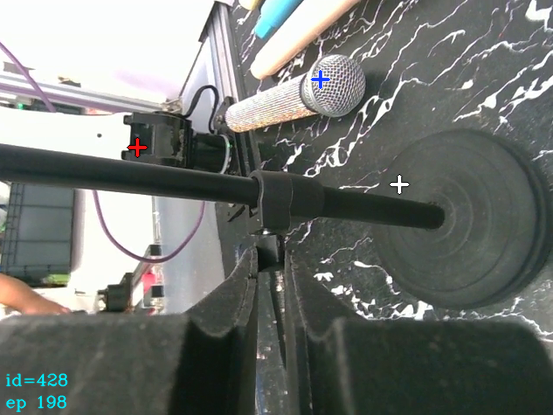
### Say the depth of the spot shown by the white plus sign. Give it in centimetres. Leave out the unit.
26.2

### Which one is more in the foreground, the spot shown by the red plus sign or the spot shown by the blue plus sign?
spot shown by the blue plus sign

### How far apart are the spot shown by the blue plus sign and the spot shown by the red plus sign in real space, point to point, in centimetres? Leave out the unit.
26.8

